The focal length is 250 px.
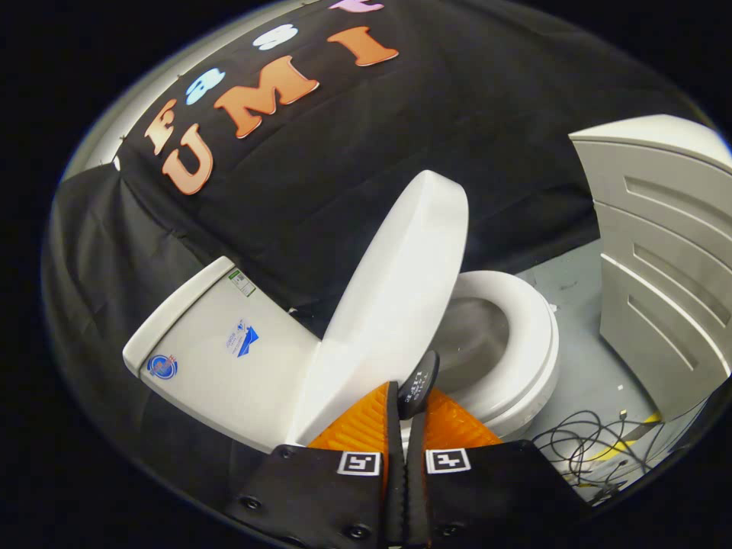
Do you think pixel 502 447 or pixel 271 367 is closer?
pixel 502 447

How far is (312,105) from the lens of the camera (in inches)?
27.96

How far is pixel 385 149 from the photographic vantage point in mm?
787

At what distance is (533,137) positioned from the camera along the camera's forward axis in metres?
0.639

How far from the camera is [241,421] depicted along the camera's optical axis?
1.086 feet

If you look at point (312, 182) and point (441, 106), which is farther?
point (312, 182)

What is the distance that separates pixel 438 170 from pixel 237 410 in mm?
979

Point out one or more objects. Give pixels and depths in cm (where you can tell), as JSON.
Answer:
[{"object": "white toilet seat", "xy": [518, 358]}, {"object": "white tank", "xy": [213, 351], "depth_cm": 38.2}, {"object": "grey floor", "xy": [579, 290], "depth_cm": 61.2}, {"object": "toilet lid", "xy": [396, 305]}, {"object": "pale grey drawer cabinet", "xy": [679, 252]}]

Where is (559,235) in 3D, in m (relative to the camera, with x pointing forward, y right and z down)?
(0.849, 0.839, -0.215)

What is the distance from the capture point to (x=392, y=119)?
0.716 m

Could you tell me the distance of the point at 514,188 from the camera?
2.573 feet

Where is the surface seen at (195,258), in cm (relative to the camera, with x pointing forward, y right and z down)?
(110.5, -91.9, -11.0)

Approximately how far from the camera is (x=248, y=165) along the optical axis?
2.880 ft

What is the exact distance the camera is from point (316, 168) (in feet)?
2.829

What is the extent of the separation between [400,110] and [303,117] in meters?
0.360

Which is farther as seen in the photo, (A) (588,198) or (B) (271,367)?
(A) (588,198)

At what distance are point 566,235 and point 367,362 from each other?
115.7 centimetres

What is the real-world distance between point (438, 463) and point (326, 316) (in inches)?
52.01
